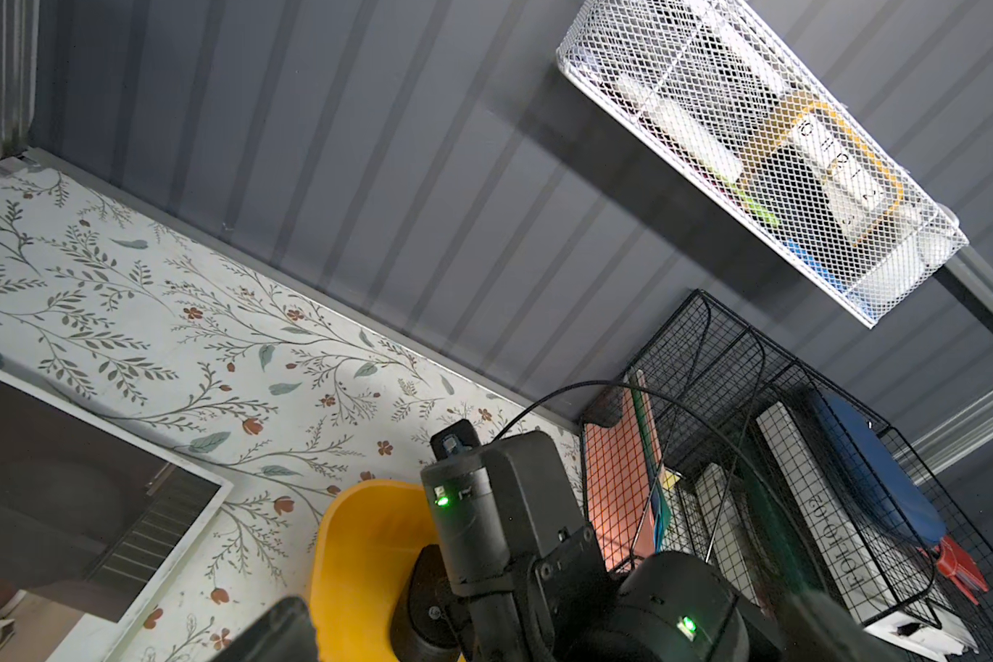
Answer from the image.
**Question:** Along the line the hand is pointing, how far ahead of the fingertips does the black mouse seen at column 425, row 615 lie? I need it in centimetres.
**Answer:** 17.5 centimetres

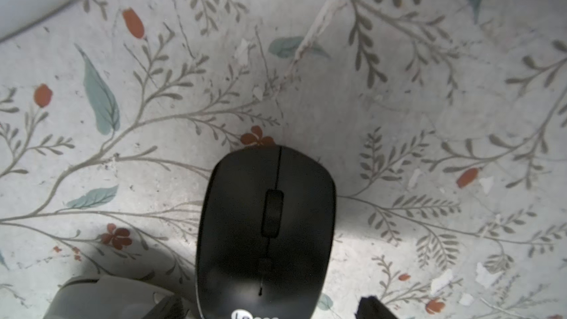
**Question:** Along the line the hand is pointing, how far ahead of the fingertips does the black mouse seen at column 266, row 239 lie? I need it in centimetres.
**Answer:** 0.7 centimetres

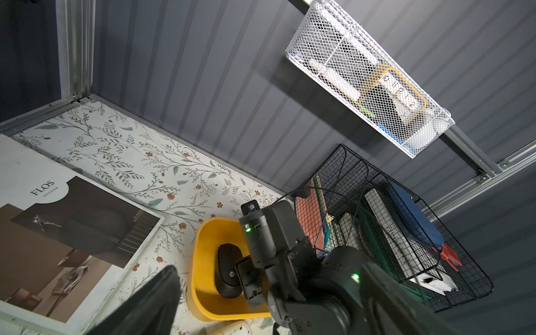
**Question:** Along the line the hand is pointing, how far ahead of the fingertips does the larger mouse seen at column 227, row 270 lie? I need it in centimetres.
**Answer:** 17.7 centimetres

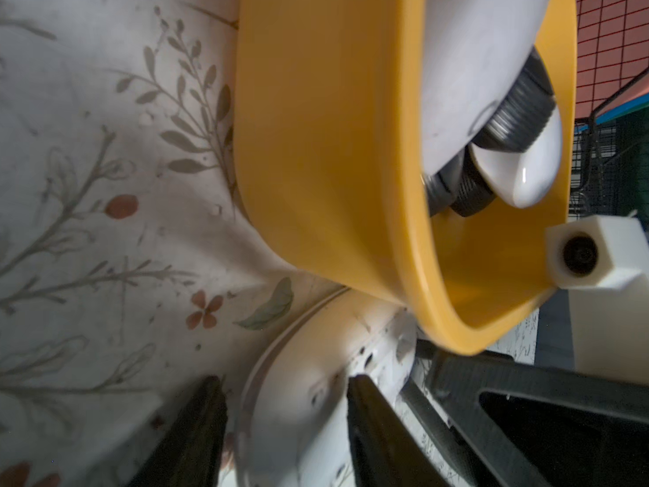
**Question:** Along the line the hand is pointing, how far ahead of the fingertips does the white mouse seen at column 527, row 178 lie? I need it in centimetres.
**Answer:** 8.6 centimetres

